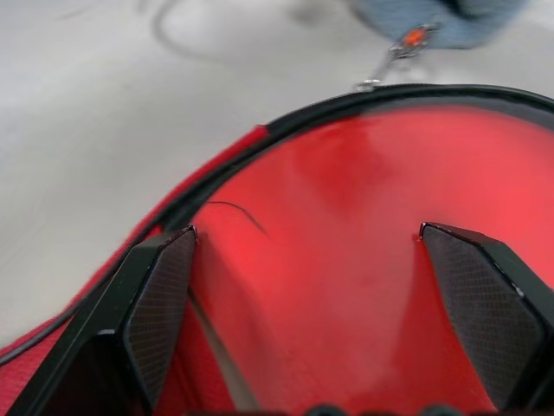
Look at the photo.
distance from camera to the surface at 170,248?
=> Around 0.082m.
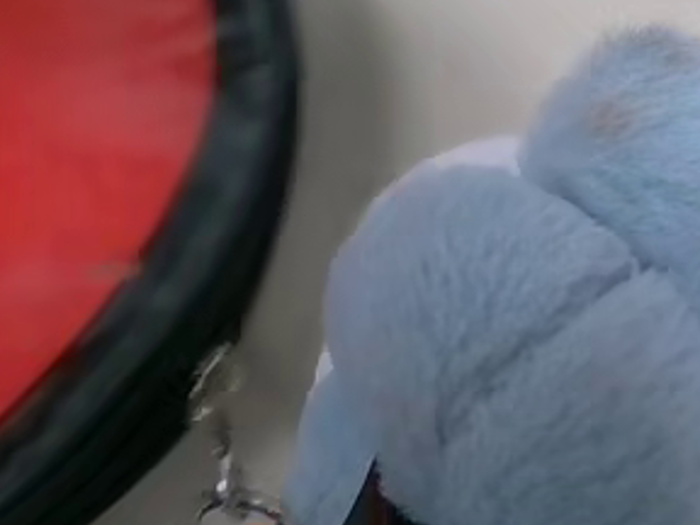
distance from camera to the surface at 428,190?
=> Around 0.079m.
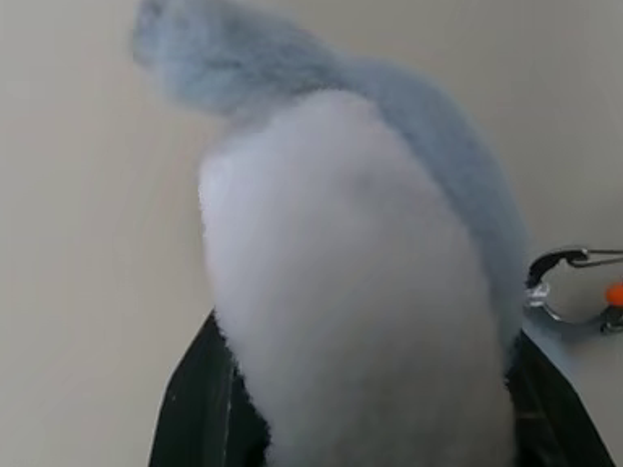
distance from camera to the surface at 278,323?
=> Around 0.065m.
